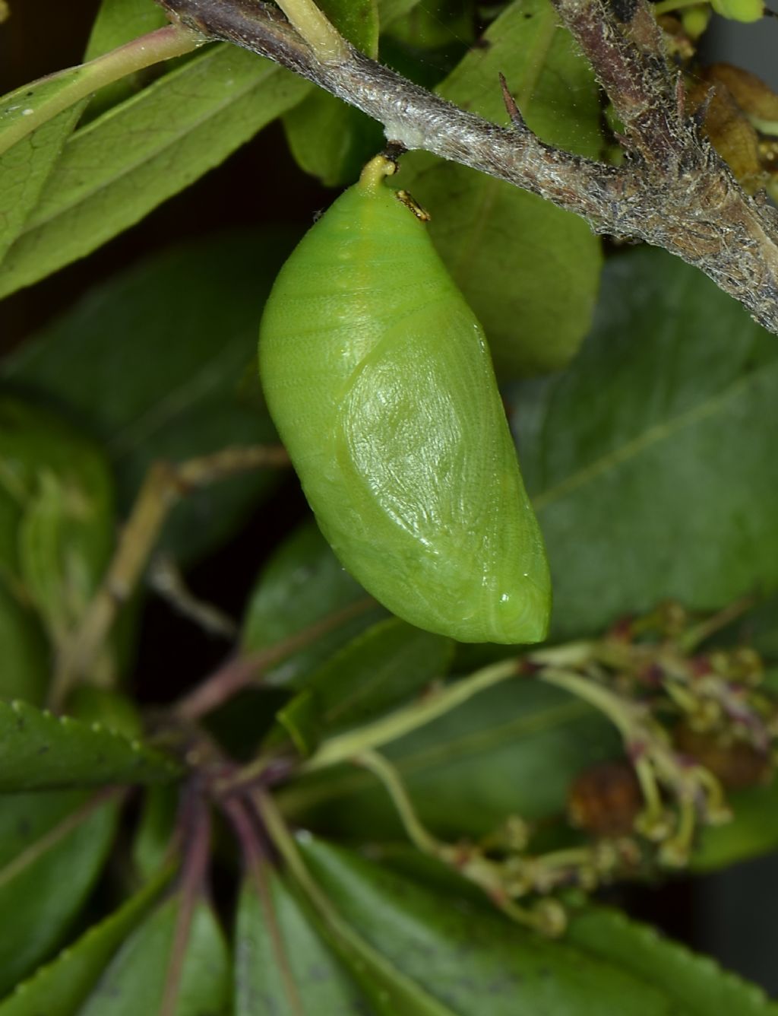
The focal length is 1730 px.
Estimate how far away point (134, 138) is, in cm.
10.0
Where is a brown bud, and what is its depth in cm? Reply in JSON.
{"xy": [605, 800], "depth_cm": 12.8}
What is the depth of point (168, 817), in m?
0.128
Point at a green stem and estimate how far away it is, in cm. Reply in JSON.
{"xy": [406, 719], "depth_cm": 12.1}
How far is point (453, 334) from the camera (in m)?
0.096
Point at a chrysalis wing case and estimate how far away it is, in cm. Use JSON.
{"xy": [401, 425], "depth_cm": 9.6}
